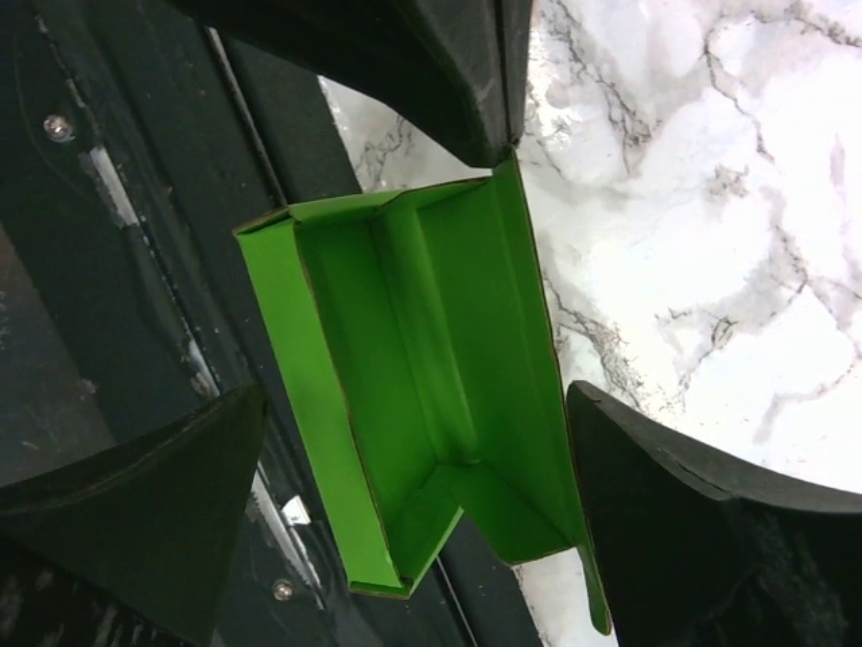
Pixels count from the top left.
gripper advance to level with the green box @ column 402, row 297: 66 millimeters
